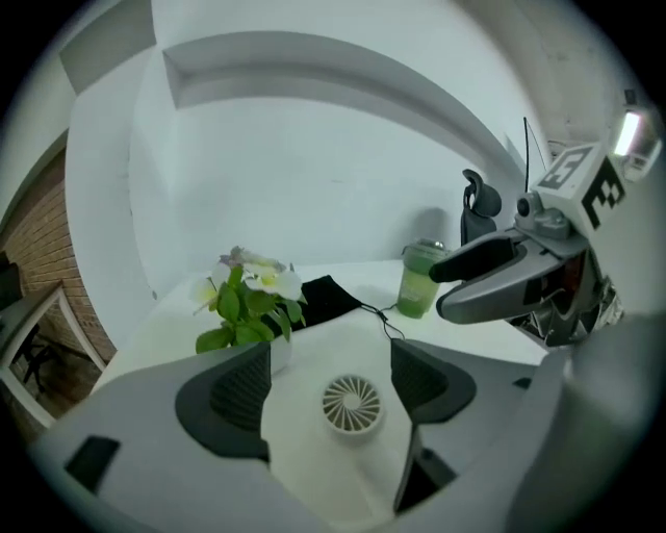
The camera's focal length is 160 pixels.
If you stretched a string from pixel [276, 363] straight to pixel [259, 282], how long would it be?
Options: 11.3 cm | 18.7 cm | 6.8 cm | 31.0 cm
11.3 cm
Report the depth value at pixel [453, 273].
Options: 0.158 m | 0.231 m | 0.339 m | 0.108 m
0.158 m
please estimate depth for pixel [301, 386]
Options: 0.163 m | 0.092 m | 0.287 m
0.163 m
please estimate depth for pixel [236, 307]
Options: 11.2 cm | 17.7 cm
11.2 cm
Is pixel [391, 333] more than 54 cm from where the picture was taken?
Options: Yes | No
No
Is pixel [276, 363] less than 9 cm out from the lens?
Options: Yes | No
No
